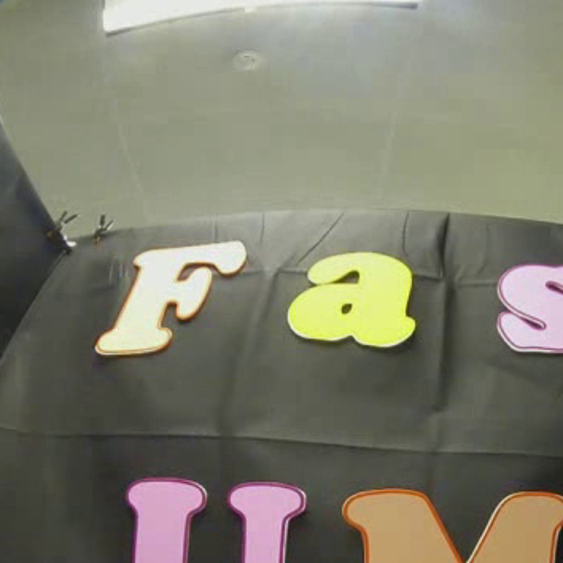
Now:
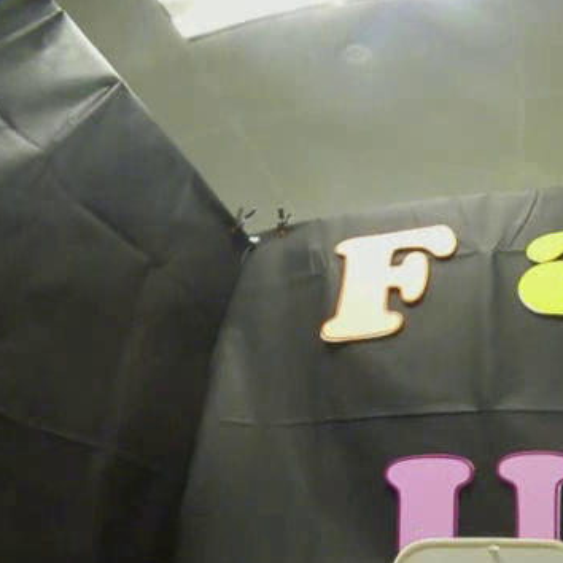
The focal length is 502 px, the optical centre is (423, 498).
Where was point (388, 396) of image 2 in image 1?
[141, 415]
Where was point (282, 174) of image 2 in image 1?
[148, 182]
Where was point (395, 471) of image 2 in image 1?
[135, 492]
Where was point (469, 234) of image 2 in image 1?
[260, 252]
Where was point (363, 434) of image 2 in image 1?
[114, 452]
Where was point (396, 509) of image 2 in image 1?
[134, 531]
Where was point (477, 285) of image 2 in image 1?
[251, 305]
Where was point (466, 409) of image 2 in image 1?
[209, 433]
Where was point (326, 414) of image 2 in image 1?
[86, 428]
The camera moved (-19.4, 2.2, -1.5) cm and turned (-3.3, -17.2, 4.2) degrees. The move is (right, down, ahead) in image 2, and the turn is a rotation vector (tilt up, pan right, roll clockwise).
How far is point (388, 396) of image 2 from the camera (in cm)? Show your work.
In image 1: (141, 415)
Lens distortion: too large to triangulate
Depth by eye ≈ 87.4 cm
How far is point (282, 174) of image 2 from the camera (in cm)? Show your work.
In image 1: (148, 182)
Lens distortion: too large to triangulate
Depth by eye ≈ 173.5 cm
